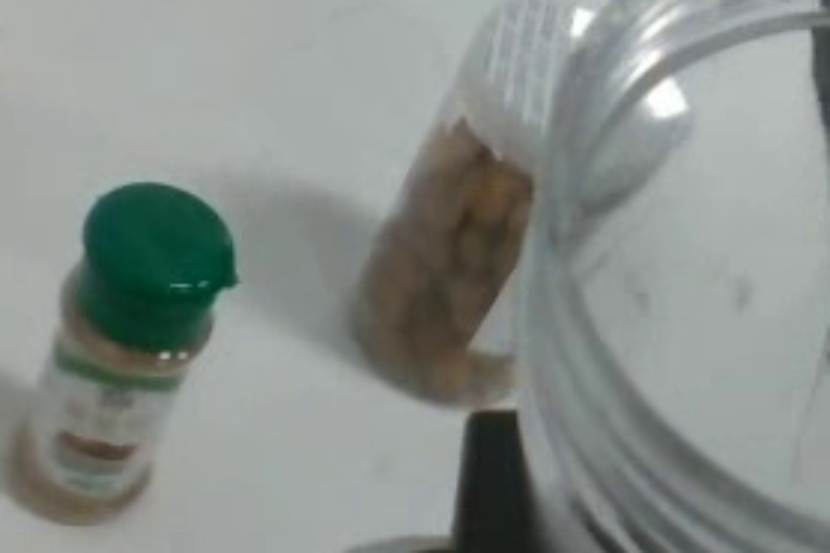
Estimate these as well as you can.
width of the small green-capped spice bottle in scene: 32 mm
